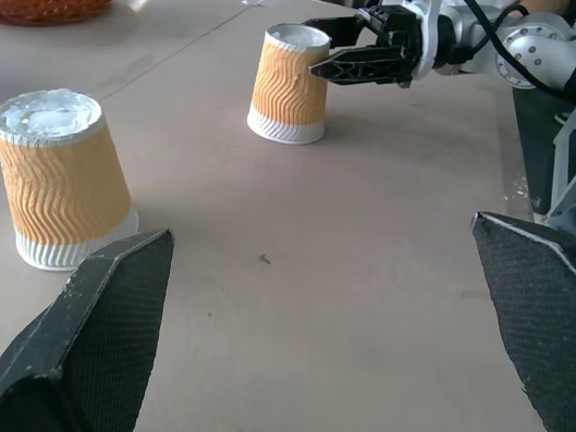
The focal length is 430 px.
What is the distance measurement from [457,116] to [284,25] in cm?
22.1

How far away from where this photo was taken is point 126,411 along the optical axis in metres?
0.072

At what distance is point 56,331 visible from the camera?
60 mm

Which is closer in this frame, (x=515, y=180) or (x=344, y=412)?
(x=344, y=412)

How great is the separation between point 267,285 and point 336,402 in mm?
77

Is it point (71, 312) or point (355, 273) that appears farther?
point (355, 273)

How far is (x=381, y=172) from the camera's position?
0.362 meters

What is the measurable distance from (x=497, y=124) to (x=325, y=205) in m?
0.262

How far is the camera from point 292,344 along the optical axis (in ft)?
0.741

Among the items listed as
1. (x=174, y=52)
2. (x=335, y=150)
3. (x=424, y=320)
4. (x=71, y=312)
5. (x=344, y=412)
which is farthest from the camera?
(x=174, y=52)

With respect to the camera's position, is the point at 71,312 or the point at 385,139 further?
the point at 385,139

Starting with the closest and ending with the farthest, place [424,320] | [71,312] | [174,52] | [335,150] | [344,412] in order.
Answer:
1. [71,312]
2. [344,412]
3. [424,320]
4. [335,150]
5. [174,52]

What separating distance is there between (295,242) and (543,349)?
0.701 feet

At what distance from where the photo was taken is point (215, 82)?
0.443 metres

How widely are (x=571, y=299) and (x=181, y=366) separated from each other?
7.15 inches

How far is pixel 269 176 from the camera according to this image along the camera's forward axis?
33.3 cm

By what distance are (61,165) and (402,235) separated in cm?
21.9

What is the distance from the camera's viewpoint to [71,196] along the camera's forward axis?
0.228m

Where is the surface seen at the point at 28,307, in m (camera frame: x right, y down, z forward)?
(-0.134, 0.047, 0.217)

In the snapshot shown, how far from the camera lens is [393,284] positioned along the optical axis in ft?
0.878

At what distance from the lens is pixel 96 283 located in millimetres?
68

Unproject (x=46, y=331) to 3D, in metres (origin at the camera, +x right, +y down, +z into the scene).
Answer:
(-0.035, 0.017, 0.061)

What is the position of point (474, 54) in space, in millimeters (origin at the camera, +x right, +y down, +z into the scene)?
(157, -136, 359)
